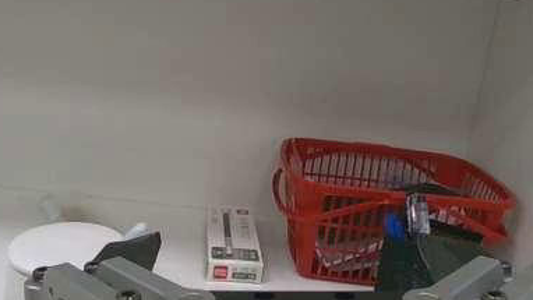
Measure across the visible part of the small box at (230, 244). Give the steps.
Physical size ≈ 5.6 cm
Edge pixels: (207, 244), (260, 244)
Size in pixels = 260 - 207 = 53 px
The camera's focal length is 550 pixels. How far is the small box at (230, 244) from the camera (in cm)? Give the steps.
Distance from the camera = focal length · physical size / size in pixels = 550 · 5.6 / 53 = 58.1 cm
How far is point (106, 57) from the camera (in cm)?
65.9
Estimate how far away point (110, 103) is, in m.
0.67
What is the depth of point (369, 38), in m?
0.66
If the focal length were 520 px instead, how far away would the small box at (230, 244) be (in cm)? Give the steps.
Distance from the camera = focal length · physical size / size in pixels = 520 · 5.6 / 53 = 54.9 cm
